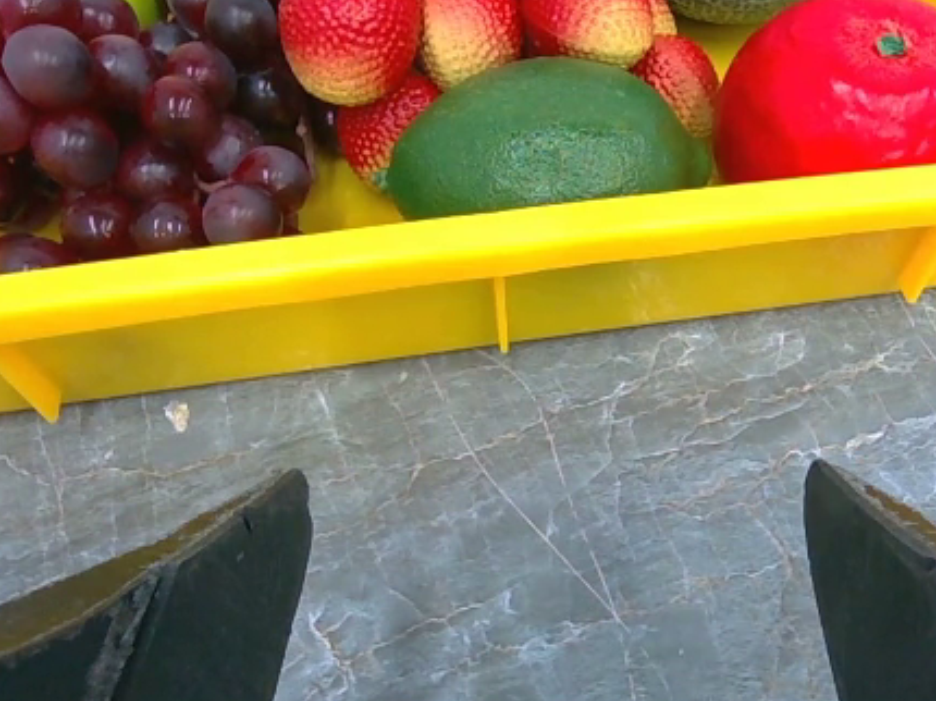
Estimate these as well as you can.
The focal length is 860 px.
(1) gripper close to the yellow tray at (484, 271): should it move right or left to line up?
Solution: left
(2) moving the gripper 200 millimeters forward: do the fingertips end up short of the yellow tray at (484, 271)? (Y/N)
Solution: N
